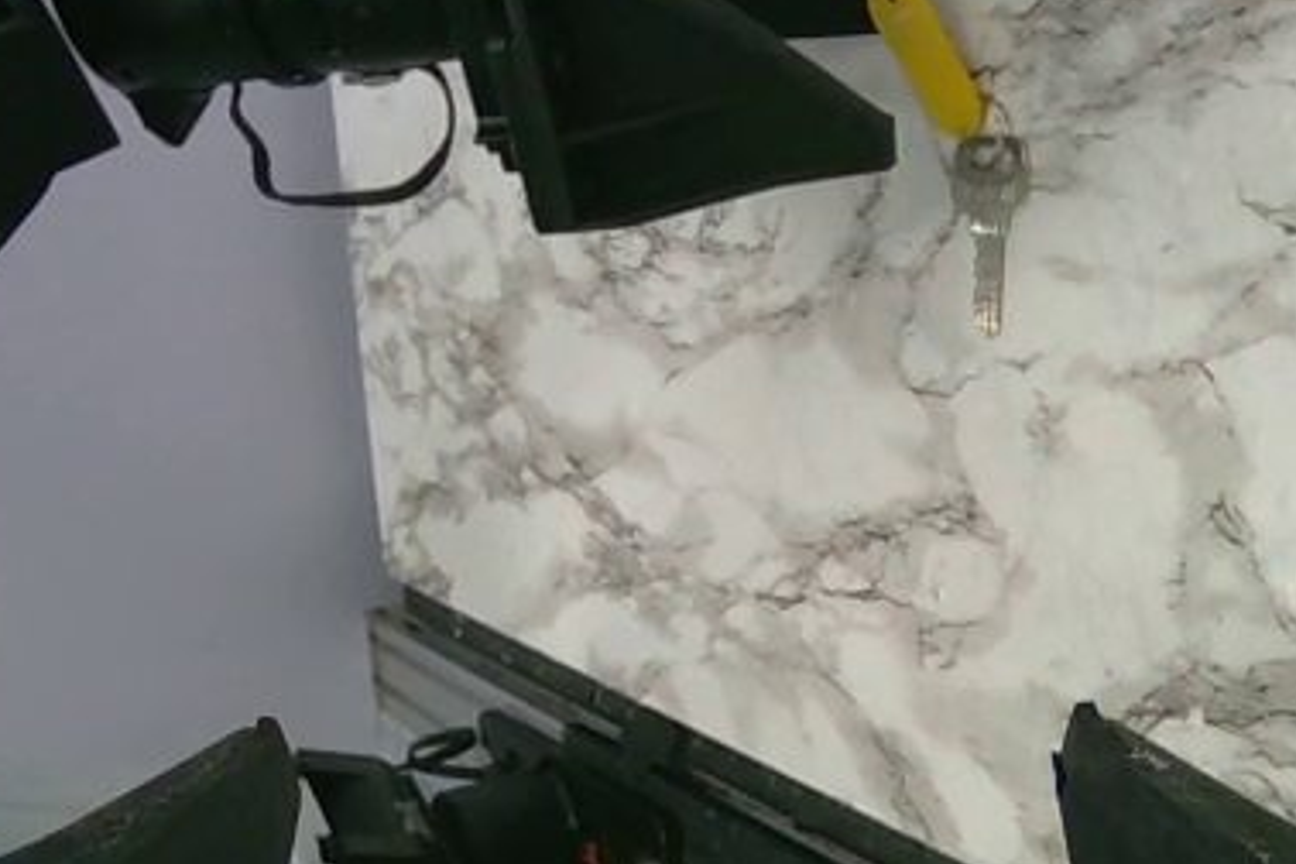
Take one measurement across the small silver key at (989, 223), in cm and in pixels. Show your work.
Real size ~ 5.3 cm
Edges: (989, 135), (989, 334)
Apparent size = 334 - 135 = 199 px
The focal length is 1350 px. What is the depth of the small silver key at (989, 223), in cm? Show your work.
Distance = focal length * real size / apparent size = 1350 * 5.3 / 199 = 36.0 cm
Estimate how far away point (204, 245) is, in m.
0.80
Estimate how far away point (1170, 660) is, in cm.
34.2
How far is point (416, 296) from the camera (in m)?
0.73
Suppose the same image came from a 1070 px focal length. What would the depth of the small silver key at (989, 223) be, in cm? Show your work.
Distance = focal length * real size / apparent size = 1070 * 5.3 / 199 = 28.5 cm
